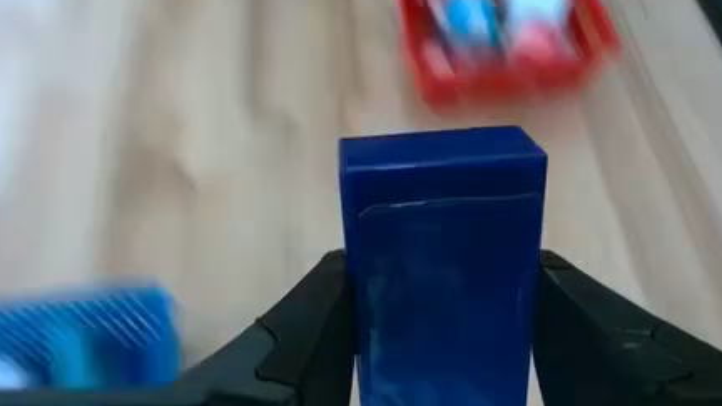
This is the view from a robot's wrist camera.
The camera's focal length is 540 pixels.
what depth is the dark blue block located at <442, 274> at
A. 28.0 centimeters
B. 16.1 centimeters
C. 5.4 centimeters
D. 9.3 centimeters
D

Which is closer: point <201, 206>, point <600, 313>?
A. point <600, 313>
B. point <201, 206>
A

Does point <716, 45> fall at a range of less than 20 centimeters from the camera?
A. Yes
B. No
B

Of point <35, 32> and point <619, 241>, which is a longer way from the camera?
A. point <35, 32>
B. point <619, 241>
A

